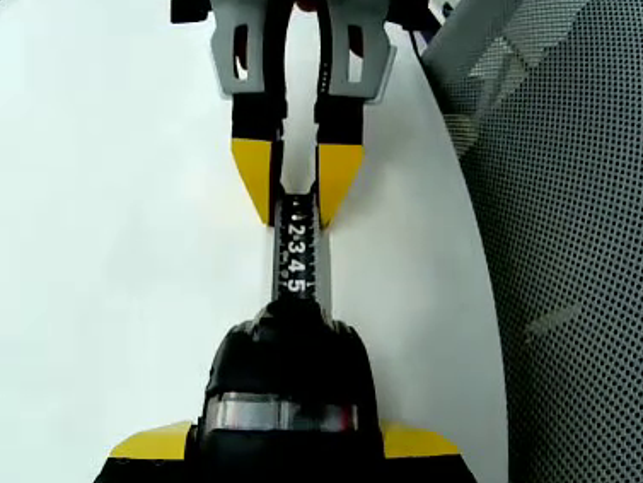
**Looking at this photo, is the case seen at (287, 436) farther from the camera than the point at (227, 41)? (yes/no)**
No.

**Depth-wise, the point at (190, 294) or the point at (128, 453): which comes first? Use a full sentence.**
Between the point at (190, 294) and the point at (128, 453), the one that comes first in depth is the point at (128, 453).

**What is the depth value of the point at (55, 162)? Report lengths in cm. A rough figure will do. Use a full sentence.**
The distance from the camera to the point at (55, 162) is 22 centimeters.

**Which of these is closer to the viewer: the point at (420, 77) or the point at (364, 251)? Use a full sentence.**
Of the point at (420, 77) and the point at (364, 251), the lower depth value goes to the point at (364, 251).

